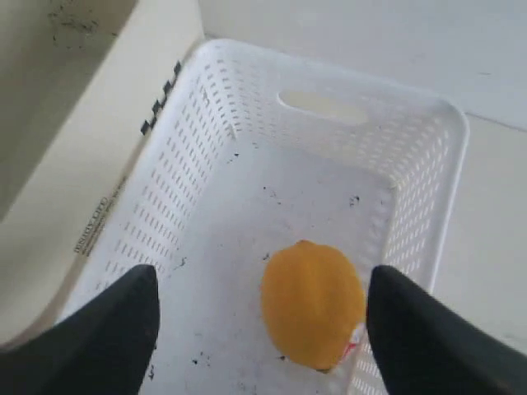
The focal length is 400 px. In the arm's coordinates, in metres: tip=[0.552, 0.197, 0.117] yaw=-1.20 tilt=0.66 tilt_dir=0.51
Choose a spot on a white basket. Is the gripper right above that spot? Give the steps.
White basket: at (242, 173)
Spot straight below the gripper: (275, 297)
Offset right in the picture ≈ -0.027 m
Offset up in the picture ≈ 0.086 m
Picture right, in the arm's axes = (cos(yaw), sin(yaw)) = (cos(-1.20), sin(-1.20)) = (0.362, -0.932)
Picture up, in the arm's axes = (-sin(yaw), cos(yaw)) = (0.932, 0.362)
Move = offset right · picture right + offset up · picture up = -0.027 · (0.362, -0.932) + 0.086 · (0.932, 0.362) = (0.070, 0.056) m
New position = tip + move = (0.552, 0.197) + (0.070, 0.056) = (0.622, 0.253) m
Length of the move = √(0.070² + 0.056²) = 0.090 m
Lined up (within 0.02 m)? 0.090 ≥ 0.02, so no
